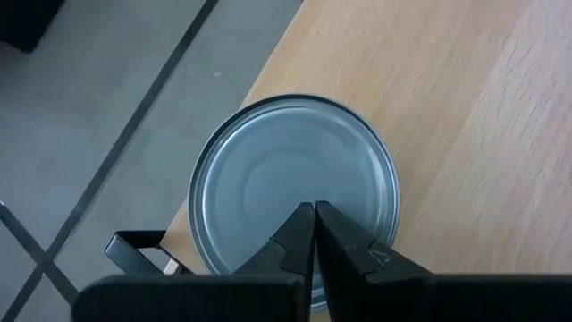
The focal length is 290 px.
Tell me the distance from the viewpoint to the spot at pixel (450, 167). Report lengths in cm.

Roughly 12.5 cm.

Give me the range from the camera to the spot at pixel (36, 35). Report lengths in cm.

Roughly 172.9 cm.

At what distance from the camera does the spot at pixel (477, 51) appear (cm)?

Roughly 13.2 cm.

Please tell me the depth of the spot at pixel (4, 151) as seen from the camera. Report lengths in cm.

Roughly 160.9 cm.

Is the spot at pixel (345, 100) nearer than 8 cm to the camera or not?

No.

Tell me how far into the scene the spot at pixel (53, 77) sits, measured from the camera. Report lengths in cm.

Roughly 162.8 cm.

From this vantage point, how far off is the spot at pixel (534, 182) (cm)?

Roughly 11.5 cm.

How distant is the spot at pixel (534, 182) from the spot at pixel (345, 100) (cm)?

Roughly 8.6 cm.

